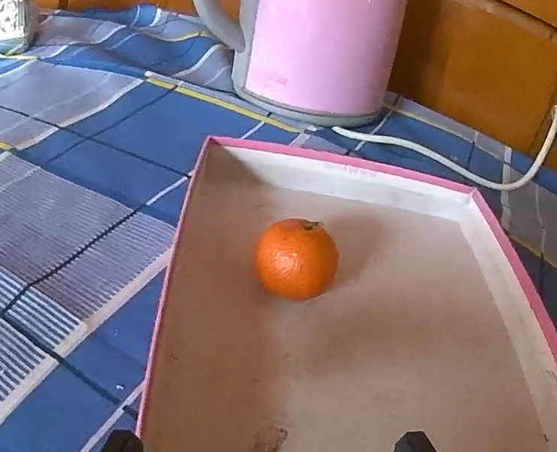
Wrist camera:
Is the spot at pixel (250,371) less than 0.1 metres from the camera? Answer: no
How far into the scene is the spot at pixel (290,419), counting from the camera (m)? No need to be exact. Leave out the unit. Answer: 0.17
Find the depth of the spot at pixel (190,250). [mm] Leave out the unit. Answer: 231
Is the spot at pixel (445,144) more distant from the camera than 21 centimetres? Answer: yes
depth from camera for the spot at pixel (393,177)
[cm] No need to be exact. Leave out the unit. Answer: 30
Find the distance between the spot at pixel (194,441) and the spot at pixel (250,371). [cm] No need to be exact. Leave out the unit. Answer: 4
